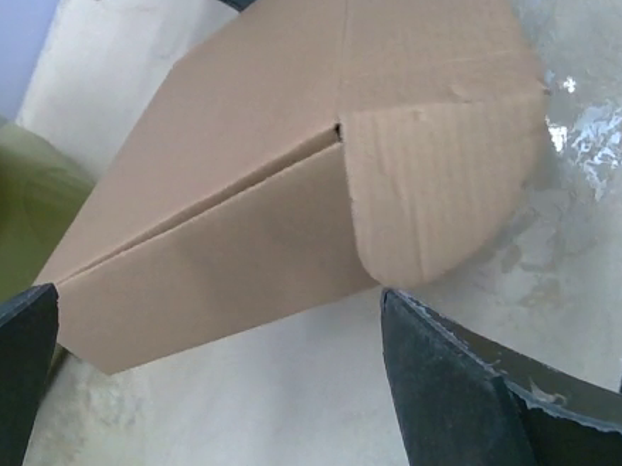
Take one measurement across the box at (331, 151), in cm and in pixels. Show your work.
Actual size ~ 23.6 cm
Endpoints: (73, 352), (511, 13)
Apparent size = sqrt((511 - 73)**2 + (352 - 13)**2) = 554 px
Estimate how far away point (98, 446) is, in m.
0.486
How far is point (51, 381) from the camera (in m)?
0.546
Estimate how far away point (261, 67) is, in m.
0.261
